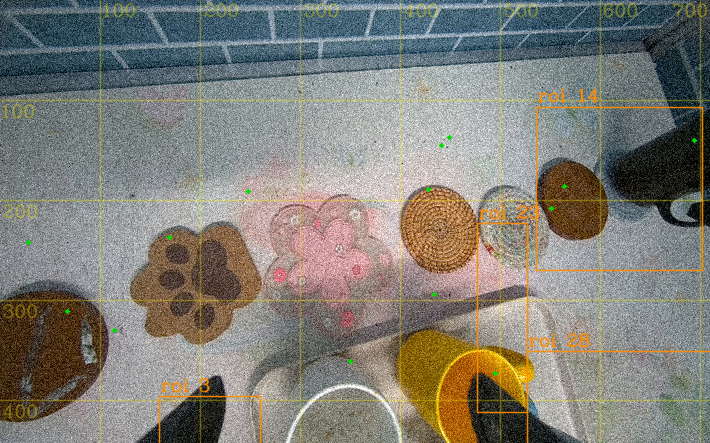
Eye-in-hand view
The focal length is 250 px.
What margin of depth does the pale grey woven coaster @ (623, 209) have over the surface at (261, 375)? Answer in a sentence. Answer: In this image, the pale grey woven coaster @ (623, 209) is behind the surface at (261, 375) by roughly 11.2 centimetres.
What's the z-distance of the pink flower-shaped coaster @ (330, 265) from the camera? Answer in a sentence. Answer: The camera sees the pink flower-shaped coaster @ (330, 265) at a depth of 29.8 centimetres.
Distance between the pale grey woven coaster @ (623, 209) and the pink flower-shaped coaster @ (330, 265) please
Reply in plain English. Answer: Straight-line distance, the pale grey woven coaster @ (623, 209) to the pink flower-shaped coaster @ (330, 265): 45.8 centimetres.
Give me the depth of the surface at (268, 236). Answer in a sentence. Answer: Seen from the camera, the surface at (268, 236) lies at a depth of 29.1 centimetres.
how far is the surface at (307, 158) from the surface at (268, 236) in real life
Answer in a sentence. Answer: The distance of the surface at (268, 236) from the surface at (307, 158) is about 10.3 centimetres.
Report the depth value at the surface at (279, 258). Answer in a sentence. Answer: In camera coordinates, the surface at (279, 258) has a depth of 28.9 centimetres.
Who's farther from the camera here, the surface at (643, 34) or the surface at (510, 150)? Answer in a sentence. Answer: Of the surface at (643, 34) and the surface at (510, 150), the more remote from the camera is the surface at (643, 34).
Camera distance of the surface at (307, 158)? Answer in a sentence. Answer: The estimated depth of the surface at (307, 158) from the camera is 31.3 centimetres.
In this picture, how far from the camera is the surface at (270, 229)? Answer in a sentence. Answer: The depth of the surface at (270, 229) is 29.2 centimetres.
